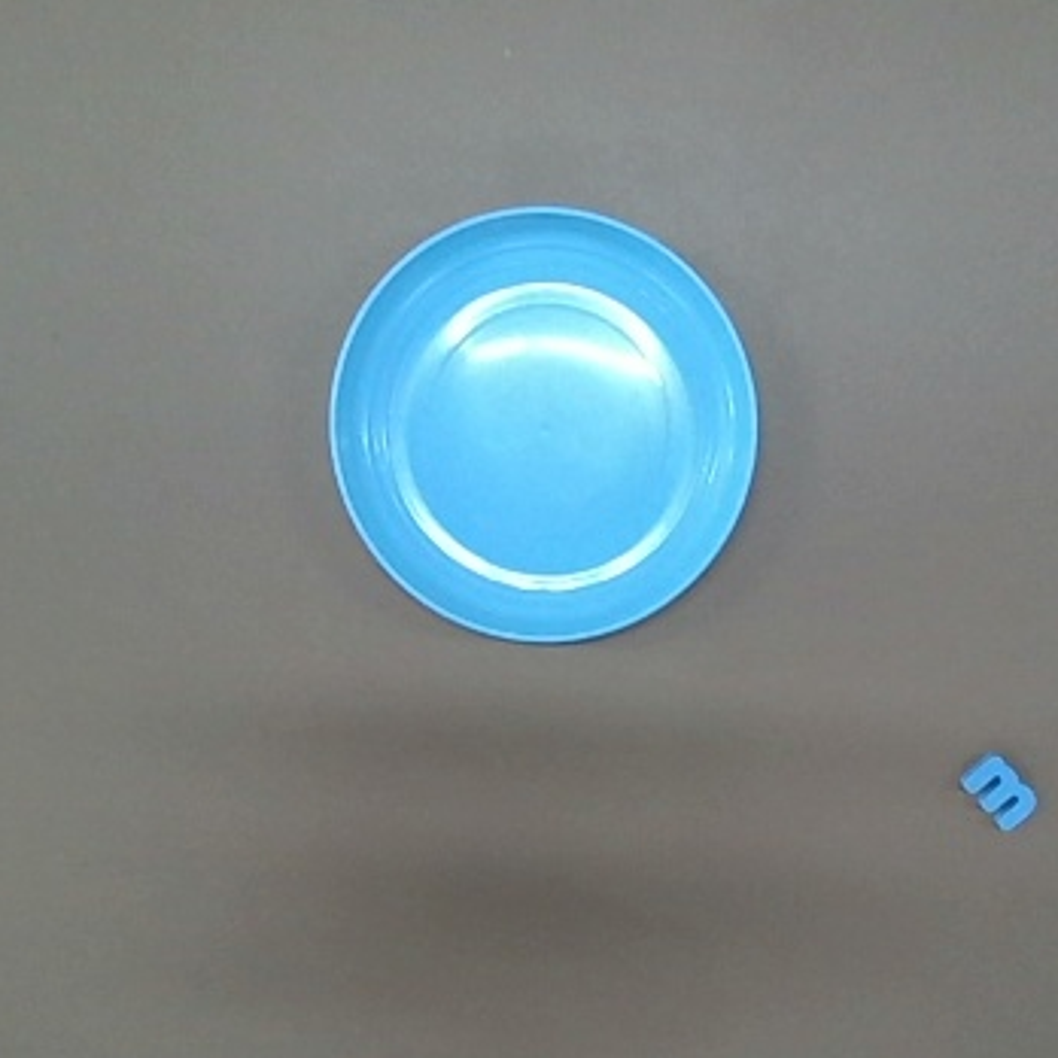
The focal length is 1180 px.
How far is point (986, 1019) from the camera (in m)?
0.615
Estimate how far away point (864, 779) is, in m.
0.594
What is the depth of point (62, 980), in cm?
61.6
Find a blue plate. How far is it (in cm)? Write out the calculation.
Position in the image: (542, 408)
Edges: (544, 208), (544, 639)
Apparent span = 639 - 208 = 431 px
Real span: about 19.7 cm
Distance = focal length * real span / apparent span = 1180 * 19.7 / 431 = 53.9 cm
